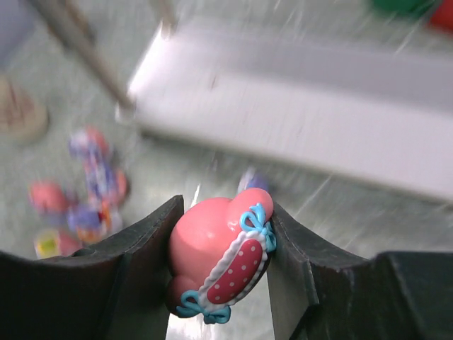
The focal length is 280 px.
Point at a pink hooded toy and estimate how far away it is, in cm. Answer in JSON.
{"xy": [222, 240], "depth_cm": 9.8}
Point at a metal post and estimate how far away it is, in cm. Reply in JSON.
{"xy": [68, 33], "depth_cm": 27.7}
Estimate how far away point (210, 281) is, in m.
0.095
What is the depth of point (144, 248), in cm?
8.5
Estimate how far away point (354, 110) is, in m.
0.362
